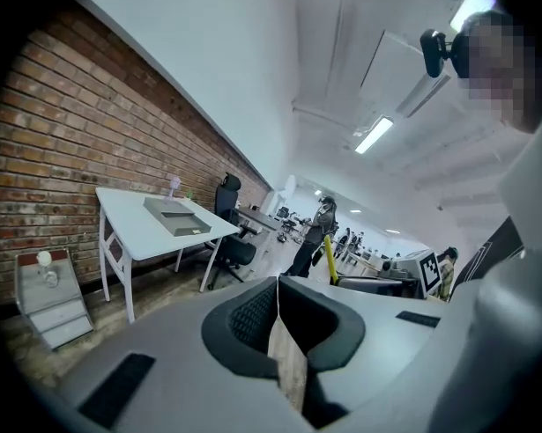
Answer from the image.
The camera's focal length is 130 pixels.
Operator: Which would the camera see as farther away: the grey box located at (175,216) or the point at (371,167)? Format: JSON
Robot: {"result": "point at (371,167)"}
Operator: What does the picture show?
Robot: A tilted, wide-angle view of a bright indoor workspace with a gripper in front, a white table, an office chair, a brick wall and several people in the background.
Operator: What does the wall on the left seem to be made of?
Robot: It seems to be made of brick.
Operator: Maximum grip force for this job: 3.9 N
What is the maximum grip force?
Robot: The maximum grip force is 3.9 N.
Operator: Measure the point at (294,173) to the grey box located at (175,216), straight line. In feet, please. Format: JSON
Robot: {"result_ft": 11.5}
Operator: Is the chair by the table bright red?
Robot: No, it's black.
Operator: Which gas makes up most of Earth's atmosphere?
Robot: Nitrogen makes up most of Earth's atmosphere.
